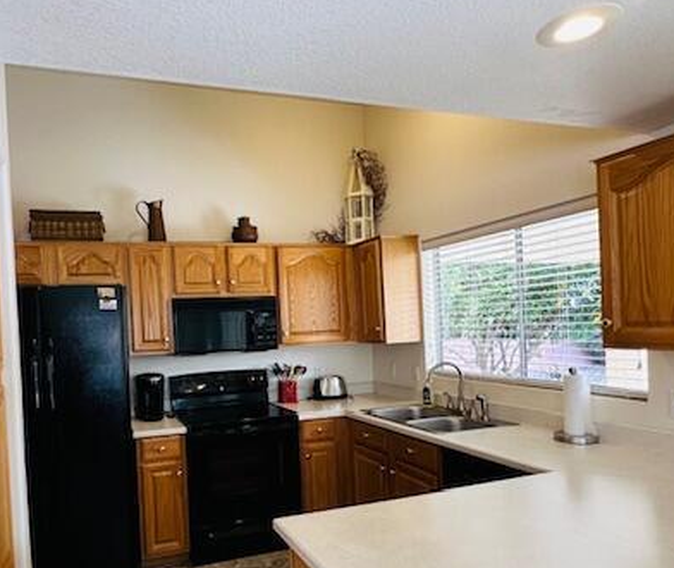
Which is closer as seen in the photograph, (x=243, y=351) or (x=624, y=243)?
(x=624, y=243)

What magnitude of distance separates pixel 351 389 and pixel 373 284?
1001 millimetres

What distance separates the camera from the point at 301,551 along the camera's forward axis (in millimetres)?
1339

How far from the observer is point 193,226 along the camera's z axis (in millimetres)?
4066

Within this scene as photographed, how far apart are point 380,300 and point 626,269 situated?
1.96 meters

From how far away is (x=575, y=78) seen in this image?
5.84 ft

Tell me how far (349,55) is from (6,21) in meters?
0.83

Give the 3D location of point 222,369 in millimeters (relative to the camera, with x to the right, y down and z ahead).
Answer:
(-852, 638, 4001)

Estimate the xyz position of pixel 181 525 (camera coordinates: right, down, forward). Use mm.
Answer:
(-947, 1468, 3185)

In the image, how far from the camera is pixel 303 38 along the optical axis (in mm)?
1434

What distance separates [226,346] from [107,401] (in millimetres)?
980

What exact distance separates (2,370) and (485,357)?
259cm

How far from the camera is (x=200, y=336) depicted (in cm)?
365

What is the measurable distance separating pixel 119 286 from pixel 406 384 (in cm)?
217

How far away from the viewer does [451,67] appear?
166cm

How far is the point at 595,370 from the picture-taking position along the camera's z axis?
8.66 feet

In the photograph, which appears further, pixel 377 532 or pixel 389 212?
pixel 389 212

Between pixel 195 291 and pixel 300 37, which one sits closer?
pixel 300 37

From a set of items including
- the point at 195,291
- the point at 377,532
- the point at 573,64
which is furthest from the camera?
the point at 195,291

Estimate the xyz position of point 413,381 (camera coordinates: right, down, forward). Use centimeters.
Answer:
(55, 72, 403)

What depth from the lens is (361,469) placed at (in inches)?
137

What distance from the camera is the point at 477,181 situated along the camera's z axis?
3.39m

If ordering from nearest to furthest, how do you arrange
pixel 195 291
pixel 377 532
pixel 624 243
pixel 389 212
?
pixel 377 532 < pixel 624 243 < pixel 195 291 < pixel 389 212
